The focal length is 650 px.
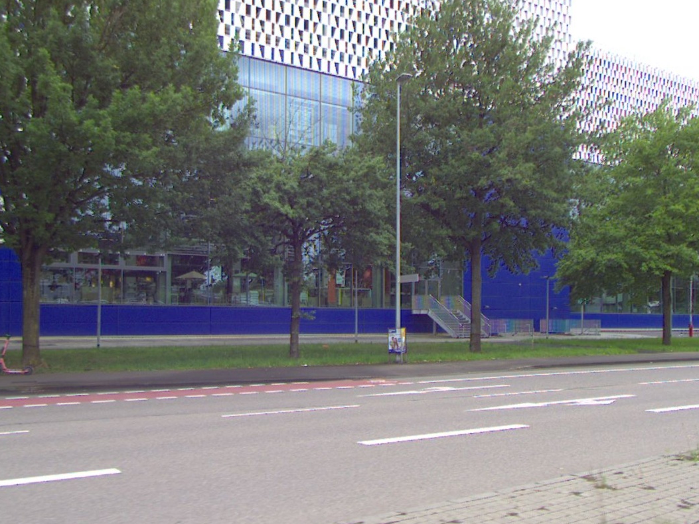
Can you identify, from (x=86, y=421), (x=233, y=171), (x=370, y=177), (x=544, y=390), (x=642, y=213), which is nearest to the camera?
(x=86, y=421)

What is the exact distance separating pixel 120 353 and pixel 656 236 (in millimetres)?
28709

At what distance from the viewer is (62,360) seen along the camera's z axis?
70.3ft

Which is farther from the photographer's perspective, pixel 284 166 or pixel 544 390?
pixel 284 166

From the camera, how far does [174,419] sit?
992 centimetres

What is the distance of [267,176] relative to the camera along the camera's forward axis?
78.4 feet

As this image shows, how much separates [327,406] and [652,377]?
34.9ft

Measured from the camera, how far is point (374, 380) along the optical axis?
1735cm

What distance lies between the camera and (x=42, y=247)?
20.8m

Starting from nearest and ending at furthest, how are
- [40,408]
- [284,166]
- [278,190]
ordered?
[40,408]
[278,190]
[284,166]

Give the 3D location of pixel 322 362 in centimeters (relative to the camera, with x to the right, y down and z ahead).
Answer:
(-94, 326, 2191)

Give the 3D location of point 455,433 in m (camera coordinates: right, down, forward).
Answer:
(1.37, 2.17, 8.68)

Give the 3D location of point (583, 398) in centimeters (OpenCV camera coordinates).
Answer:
(430, 247, 1263)

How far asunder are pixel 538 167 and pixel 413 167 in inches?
245

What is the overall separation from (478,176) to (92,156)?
15.1 meters

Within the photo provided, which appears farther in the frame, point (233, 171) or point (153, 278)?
point (153, 278)

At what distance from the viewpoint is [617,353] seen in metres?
28.0

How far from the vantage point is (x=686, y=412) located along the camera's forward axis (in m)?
10.7

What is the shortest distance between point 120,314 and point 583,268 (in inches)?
1127

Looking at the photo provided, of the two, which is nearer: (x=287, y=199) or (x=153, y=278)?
(x=287, y=199)

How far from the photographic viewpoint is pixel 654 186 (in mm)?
39285

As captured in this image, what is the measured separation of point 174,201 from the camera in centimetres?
2045

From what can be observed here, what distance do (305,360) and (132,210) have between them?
770 cm
